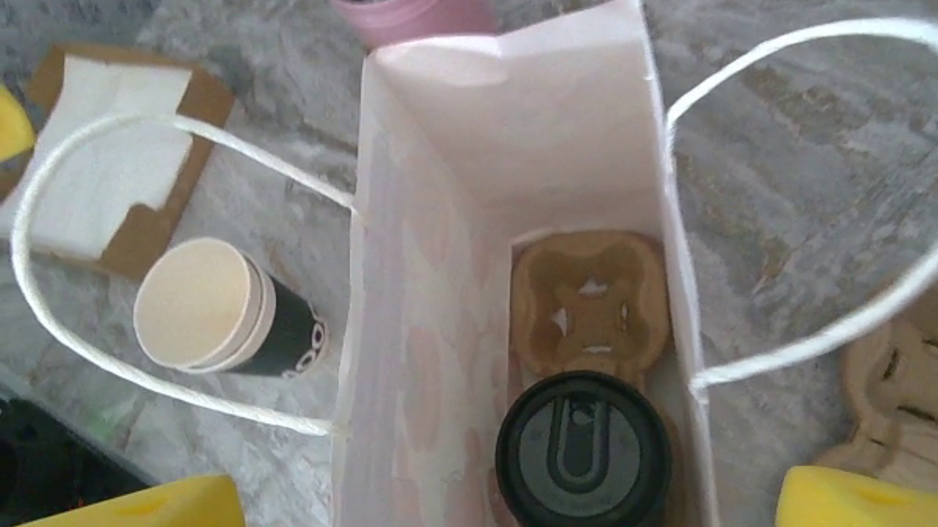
tool tip to the brown carrier at (593, 303) along axis (inches): 13.0
claw tip to the black lid at (584, 461) distance (inches): 8.5
the brown carrier at (593, 303) lateral position vs fingertips (inches; use signs: + is right): +2.6
